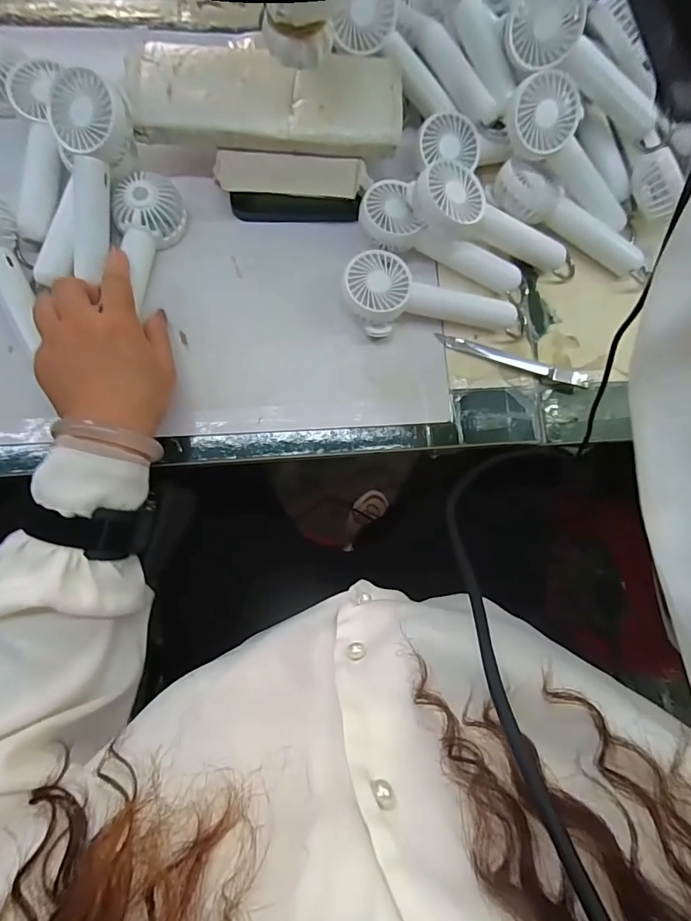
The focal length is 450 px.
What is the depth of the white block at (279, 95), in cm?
37.0
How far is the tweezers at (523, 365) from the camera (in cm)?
39.8
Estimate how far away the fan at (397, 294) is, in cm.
39.1
